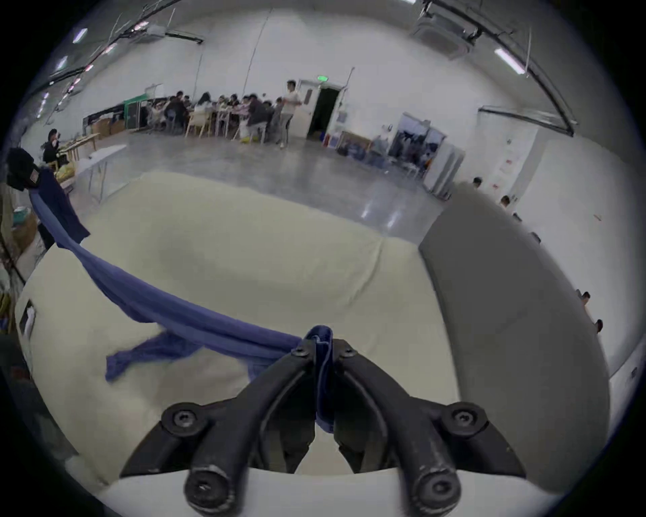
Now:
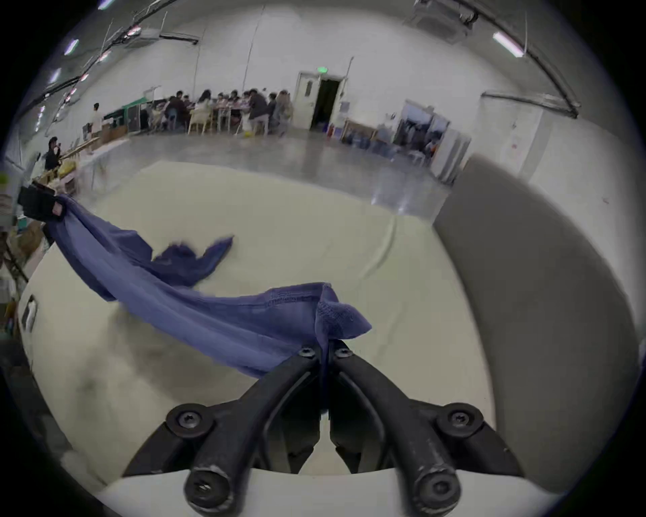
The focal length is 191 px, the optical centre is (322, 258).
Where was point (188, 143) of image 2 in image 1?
[185, 147]
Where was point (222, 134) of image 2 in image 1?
[219, 138]
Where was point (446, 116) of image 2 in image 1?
[442, 130]
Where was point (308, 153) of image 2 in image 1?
[302, 163]
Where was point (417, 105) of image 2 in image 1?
[414, 118]
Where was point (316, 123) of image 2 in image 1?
[313, 131]
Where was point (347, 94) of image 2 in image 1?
[345, 104]
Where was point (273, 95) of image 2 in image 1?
[272, 102]
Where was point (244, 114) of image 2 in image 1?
[243, 120]
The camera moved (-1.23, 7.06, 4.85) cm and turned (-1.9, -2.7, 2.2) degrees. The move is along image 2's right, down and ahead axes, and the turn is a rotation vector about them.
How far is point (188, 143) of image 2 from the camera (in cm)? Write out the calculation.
Same point in image 1: (185, 147)
Lens distortion: too large to triangulate
Depth by eye ≈ 283.8 cm
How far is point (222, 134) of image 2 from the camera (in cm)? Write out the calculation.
Same point in image 1: (219, 138)
Lens distortion: too large to triangulate
Depth by eye ≈ 362.5 cm
